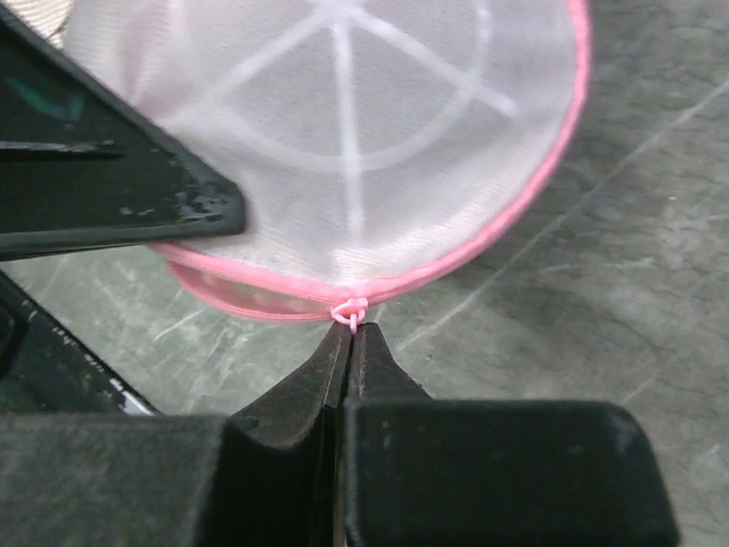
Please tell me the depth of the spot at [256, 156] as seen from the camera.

~13.9 cm

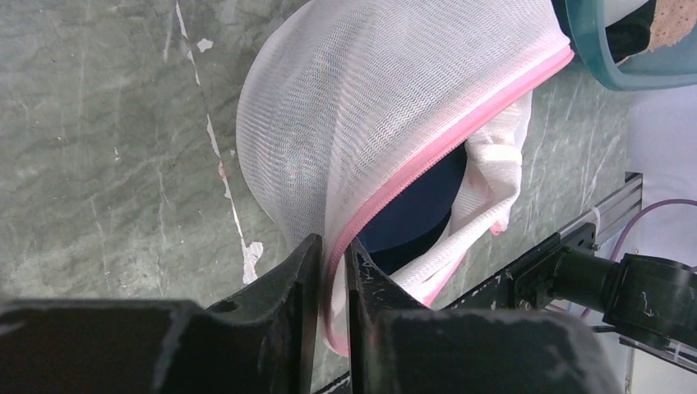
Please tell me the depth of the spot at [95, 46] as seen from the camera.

~16.7 cm

